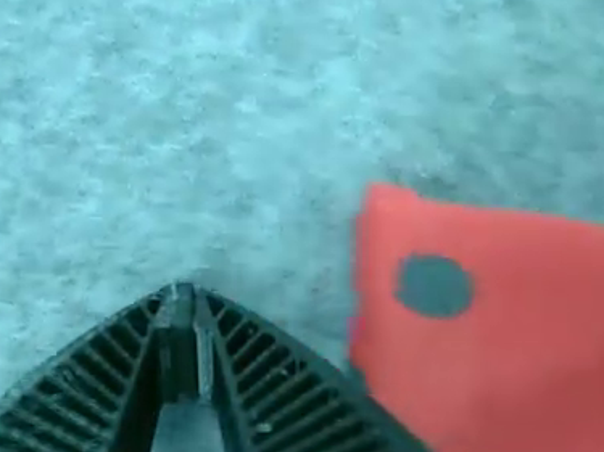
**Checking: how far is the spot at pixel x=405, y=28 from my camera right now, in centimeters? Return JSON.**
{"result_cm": 12.6}

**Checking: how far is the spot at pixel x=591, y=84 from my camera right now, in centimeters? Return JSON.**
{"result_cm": 13.1}

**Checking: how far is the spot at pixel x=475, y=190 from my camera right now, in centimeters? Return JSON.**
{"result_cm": 12.8}

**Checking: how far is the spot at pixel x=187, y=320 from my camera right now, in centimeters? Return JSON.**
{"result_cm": 11.2}

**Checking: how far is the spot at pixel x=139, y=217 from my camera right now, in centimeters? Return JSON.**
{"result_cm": 12.0}

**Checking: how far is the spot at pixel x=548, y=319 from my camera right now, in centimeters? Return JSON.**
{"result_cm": 11.0}

